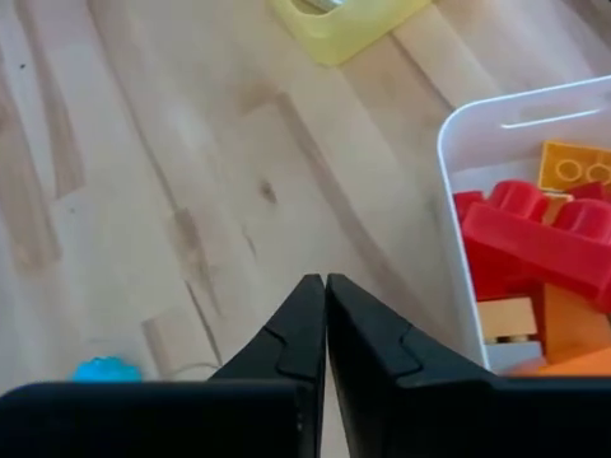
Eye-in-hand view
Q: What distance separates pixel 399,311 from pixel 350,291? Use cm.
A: 18.8cm
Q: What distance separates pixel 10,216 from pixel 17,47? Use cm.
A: 17.4cm
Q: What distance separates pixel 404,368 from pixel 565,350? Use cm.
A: 19.9cm
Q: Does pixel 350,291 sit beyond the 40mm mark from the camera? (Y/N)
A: Y
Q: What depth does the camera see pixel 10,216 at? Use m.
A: 0.341m
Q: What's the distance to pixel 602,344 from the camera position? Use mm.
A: 213mm
